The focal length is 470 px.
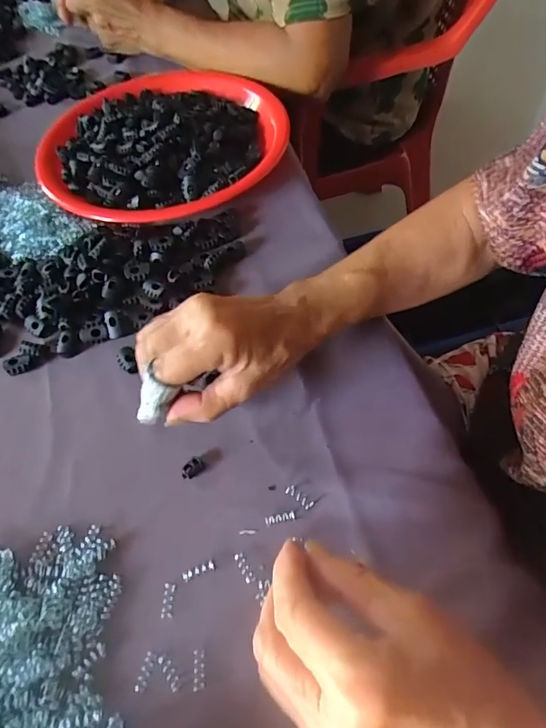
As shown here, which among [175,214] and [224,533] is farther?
[175,214]

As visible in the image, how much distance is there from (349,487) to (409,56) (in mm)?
540

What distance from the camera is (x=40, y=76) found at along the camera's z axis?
0.590 metres

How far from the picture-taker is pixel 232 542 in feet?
0.941

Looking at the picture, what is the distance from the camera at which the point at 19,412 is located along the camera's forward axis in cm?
34.7

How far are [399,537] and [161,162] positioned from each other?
389mm

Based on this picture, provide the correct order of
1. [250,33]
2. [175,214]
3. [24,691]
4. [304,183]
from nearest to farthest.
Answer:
[24,691] → [175,214] → [304,183] → [250,33]

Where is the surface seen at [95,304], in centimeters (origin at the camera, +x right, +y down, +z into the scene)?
(-14.5, -4.8, 38.4)

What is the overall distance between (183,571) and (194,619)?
27 millimetres

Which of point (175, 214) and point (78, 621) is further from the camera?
point (175, 214)

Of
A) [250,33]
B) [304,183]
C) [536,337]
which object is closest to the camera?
[536,337]

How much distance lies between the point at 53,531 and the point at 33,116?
514 millimetres

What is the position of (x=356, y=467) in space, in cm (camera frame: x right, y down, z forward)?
(5.4, 6.7, 30.4)

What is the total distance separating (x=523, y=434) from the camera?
29.2cm

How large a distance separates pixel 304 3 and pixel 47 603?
582 mm

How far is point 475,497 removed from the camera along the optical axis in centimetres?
28.3

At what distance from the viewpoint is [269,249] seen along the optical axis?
427 mm

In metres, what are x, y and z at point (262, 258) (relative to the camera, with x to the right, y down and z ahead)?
(-0.009, -0.094, 0.421)

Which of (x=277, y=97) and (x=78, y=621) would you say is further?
(x=277, y=97)

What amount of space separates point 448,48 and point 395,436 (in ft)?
1.711

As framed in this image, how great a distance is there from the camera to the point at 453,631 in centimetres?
19.1

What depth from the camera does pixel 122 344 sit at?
36.7 centimetres

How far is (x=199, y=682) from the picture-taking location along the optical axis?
0.811 feet
